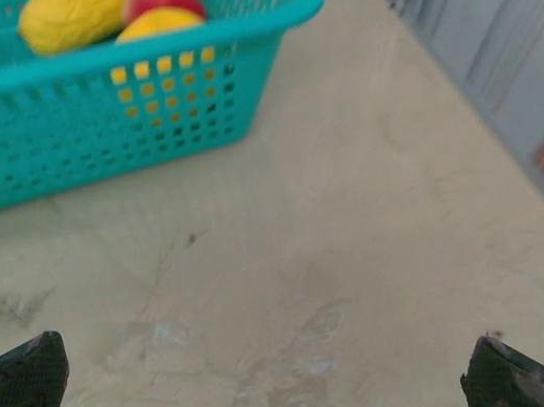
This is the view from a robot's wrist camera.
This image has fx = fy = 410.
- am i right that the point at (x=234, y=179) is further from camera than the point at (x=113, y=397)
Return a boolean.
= True
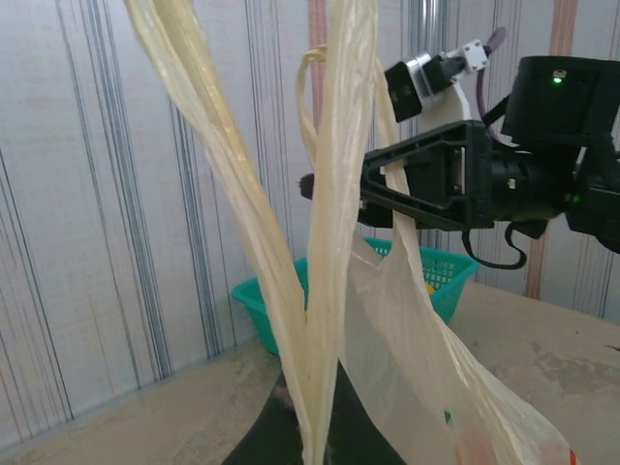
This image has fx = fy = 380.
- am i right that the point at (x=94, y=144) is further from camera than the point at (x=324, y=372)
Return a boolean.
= True
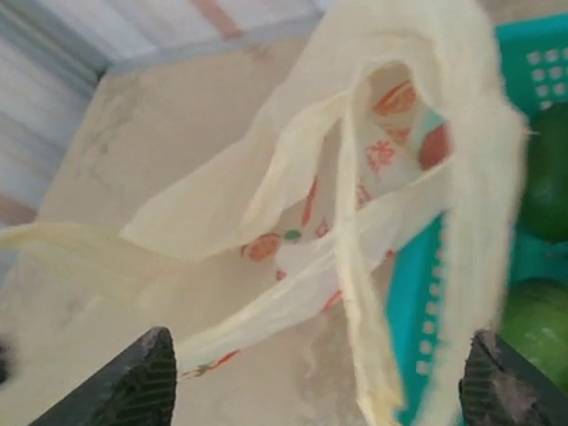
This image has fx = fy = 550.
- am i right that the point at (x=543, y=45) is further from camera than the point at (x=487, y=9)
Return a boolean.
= False
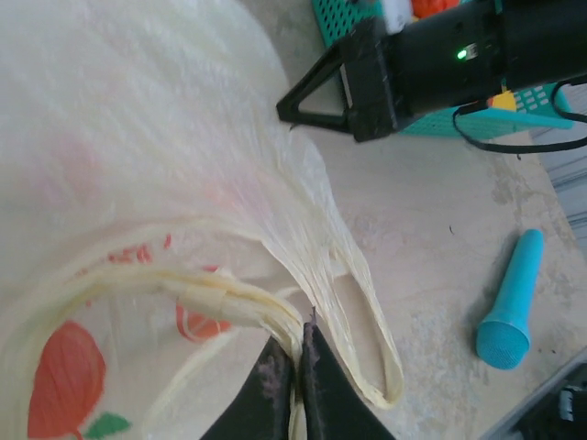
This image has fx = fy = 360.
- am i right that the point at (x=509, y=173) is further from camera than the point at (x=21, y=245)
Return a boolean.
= True
